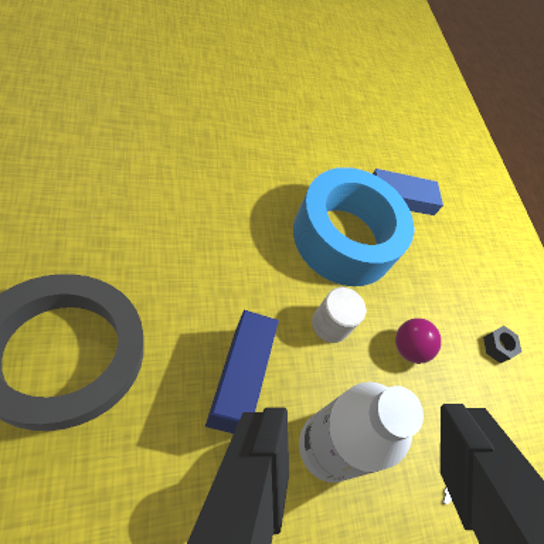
<question>Verify: TCP axis passes within 4 cm of the ball.</question>
<answer>no</answer>
<question>What move in the plane at right angles to the fingers makes the tool tip face the block at pixel (414, 191) head-on?</question>
<answer>right: 9.1 cm and up: 9.5 cm</answer>
<question>If the gripper were to line up with the nut, would it shift left or right?</question>
<answer>right</answer>
<question>Do you know how far the fingertips are from the roll of tape at pixel (23, 309)?</question>
<answer>29.3 cm</answer>
<question>Side offset from my fingertips to the block at pixel (242, 371)?</question>
<answer>left: 7.3 cm</answer>
